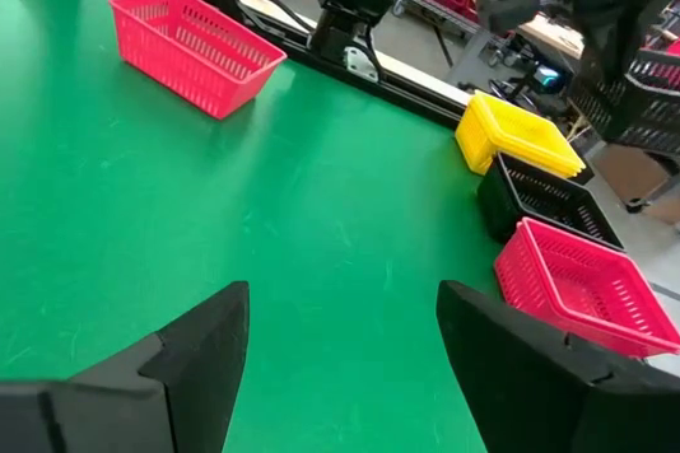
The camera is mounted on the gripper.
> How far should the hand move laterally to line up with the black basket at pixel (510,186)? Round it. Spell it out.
right: twenty-one centimetres
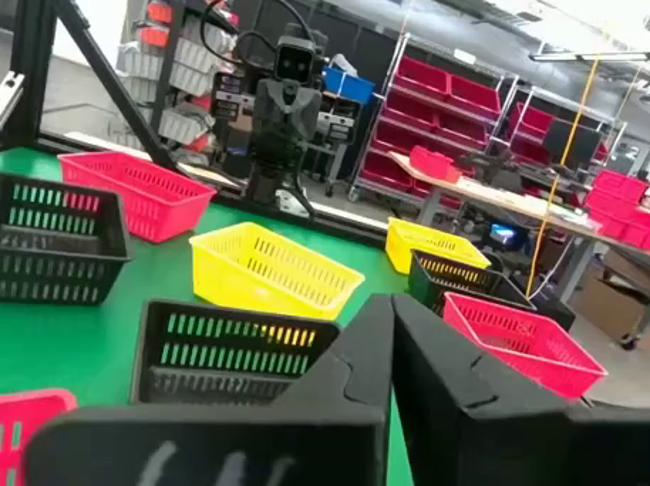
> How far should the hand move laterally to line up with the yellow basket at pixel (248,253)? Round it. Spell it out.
left: twelve centimetres
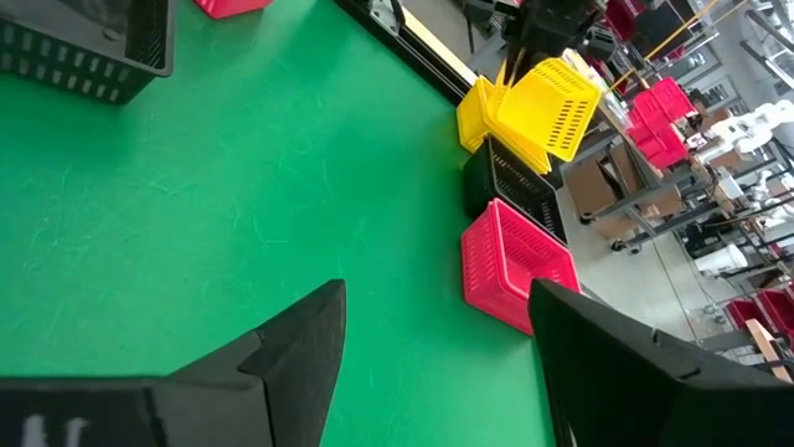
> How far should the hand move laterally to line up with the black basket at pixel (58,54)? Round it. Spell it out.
left: nineteen centimetres
